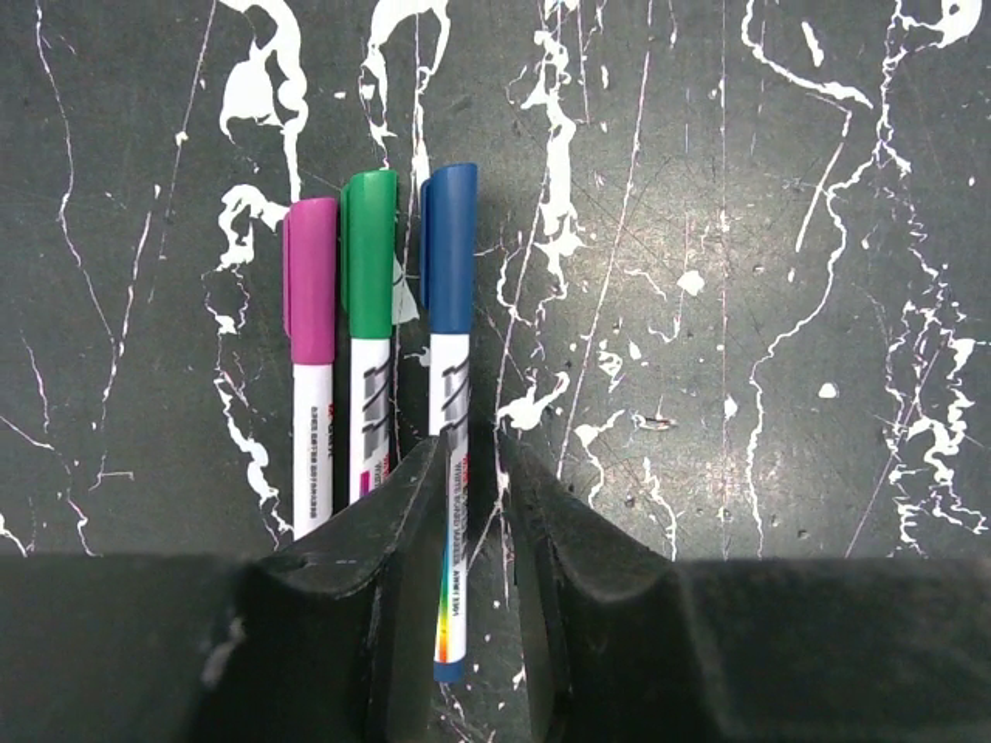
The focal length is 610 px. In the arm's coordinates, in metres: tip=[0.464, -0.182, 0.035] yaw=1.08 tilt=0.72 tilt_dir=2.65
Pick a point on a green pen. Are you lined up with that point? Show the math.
Green pen: pixel (369, 248)
Where the gripper would land, going straight down: (478, 433)
Error right in the picture ≈ -0.026 m
Error up in the picture ≈ 0.049 m
Picture right, in the arm's axes = (cos(yaw), sin(yaw)) = (cos(1.08), sin(1.08)) = (0.471, 0.882)
Picture up, in the arm's axes = (-sin(yaw), cos(yaw)) = (-0.882, 0.471)
Move = error right × picture right + error up × picture up = -0.026 × (0.471, 0.882) + 0.049 × (-0.882, 0.471) = (-0.055, 0.000) m
Target = tip + move = (0.464, -0.182) + (-0.055, 0.000) = (0.409, -0.182) m
Length of the move = √((-0.055)² + 0.000²) = 0.055 m
Lined up (within 0.02 m)? 0.055 ≥ 0.02, so no
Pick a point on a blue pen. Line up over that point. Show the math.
Blue pen: pixel (449, 248)
Where the gripper would land, going straight down: (478, 433)
Error right in the picture ≈ -0.007 m
Error up in the picture ≈ 0.049 m
Picture right, in the arm's axes = (cos(yaw), sin(yaw)) = (cos(1.08), sin(1.08)) = (0.471, 0.882)
Picture up, in the arm's axes = (-sin(yaw), cos(yaw)) = (-0.882, 0.471)
Move = error right × picture right + error up × picture up = -0.007 × (0.471, 0.882) + 0.049 × (-0.882, 0.471) = (-0.047, 0.017) m
Target = tip + move = (0.464, -0.182) + (-0.047, 0.017) = (0.417, -0.165) m
Length of the move = √((-0.047)² + 0.017²) = 0.050 m
Already lined up (within 0.02 m)? 0.050 ≥ 0.02, so no
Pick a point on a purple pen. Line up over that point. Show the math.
Purple pen: pixel (310, 263)
Where the gripper would land, going straight down: (478, 433)
Error right in the picture ≈ -0.042 m
Error up in the picture ≈ 0.046 m
Picture right, in the arm's axes = (cos(yaw), sin(yaw)) = (cos(1.08), sin(1.08)) = (0.471, 0.882)
Picture up, in the arm's axes = (-sin(yaw), cos(yaw)) = (-0.882, 0.471)
Move = error right × picture right + error up × picture up = -0.042 × (0.471, 0.882) + 0.046 × (-0.882, 0.471) = (-0.060, -0.015) m
Target = tip + move = (0.464, -0.182) + (-0.060, -0.015) = (0.404, -0.197) m
Length of the move = √((-0.060)² + (-0.015)²) = 0.062 m
Already lined up (within 0.02 m)? 0.062 ≥ 0.02, so no
